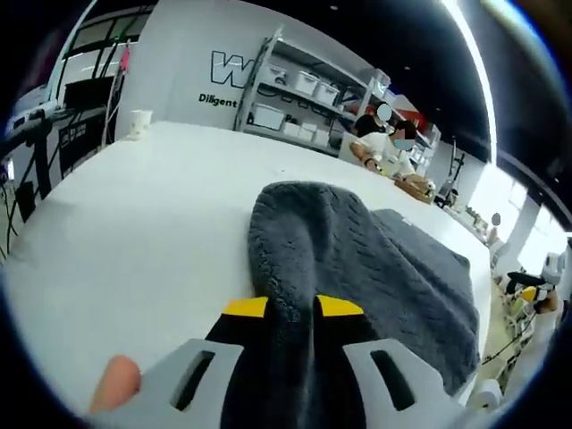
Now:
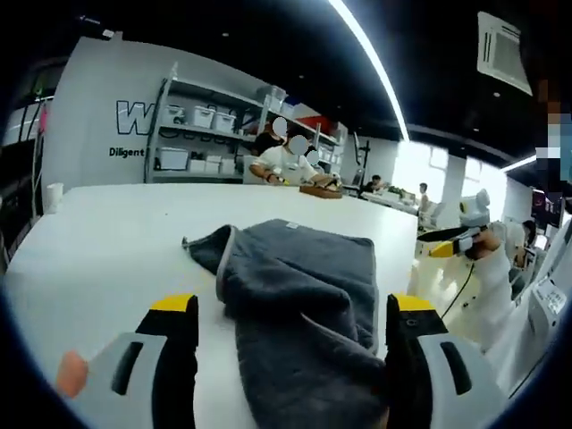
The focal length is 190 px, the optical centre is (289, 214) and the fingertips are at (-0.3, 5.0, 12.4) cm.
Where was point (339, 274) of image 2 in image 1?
[454, 289]
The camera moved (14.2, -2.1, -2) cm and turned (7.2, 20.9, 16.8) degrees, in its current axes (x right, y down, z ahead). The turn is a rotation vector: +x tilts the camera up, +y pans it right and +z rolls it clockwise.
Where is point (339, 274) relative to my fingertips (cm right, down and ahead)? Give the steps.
In image 1: (454, 289)
Lens distortion: too large to triangulate
Depth ≈ 32.9 cm
Right of the camera ≈ 9.1 cm
Down from the camera ≈ 11.2 cm
From the fingertips = (right, down, depth) − fingertips = (9.1, 11.2, 32.9) − (-0.3, 5.0, 12.4) = (9.4, 6.2, 20.5) cm
Between the fingers? no
